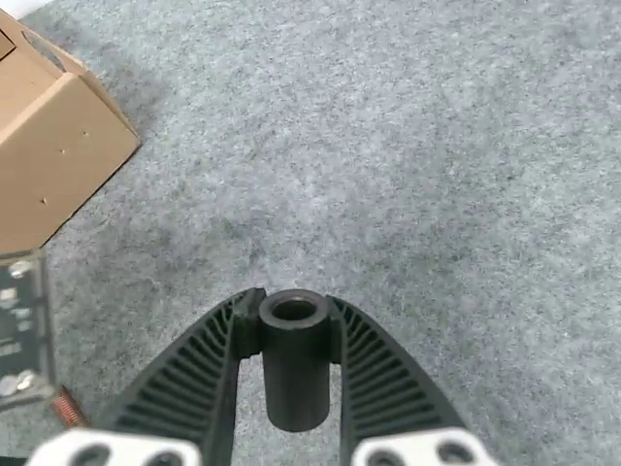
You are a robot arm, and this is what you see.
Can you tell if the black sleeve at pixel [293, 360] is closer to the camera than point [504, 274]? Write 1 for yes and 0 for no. 1
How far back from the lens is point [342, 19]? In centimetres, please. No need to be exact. 31 centimetres
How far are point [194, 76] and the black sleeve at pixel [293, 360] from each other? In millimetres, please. 258 millimetres
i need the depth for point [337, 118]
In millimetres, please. 275 millimetres
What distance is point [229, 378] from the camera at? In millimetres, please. 100 millimetres
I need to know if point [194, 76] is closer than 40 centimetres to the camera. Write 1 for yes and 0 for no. 1
